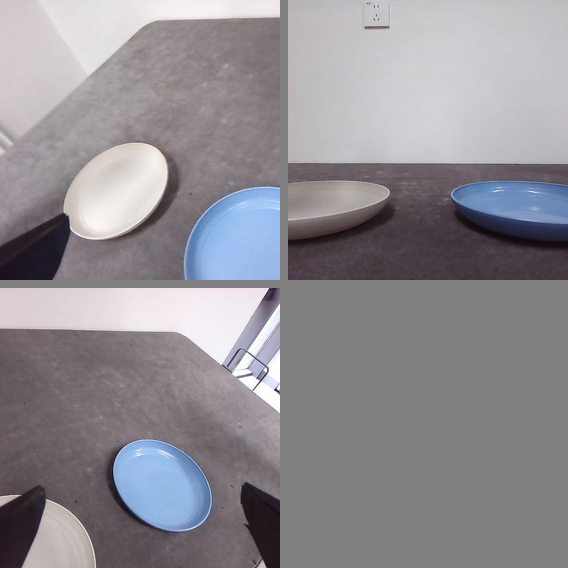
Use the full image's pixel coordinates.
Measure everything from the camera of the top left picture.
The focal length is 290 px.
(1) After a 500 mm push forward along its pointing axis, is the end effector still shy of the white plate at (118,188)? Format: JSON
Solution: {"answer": false}
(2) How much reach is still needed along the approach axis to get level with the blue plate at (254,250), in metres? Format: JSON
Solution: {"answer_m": 0.199}
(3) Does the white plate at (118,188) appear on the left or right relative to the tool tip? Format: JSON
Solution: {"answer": "left"}
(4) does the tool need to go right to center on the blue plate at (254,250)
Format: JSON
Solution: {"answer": true}
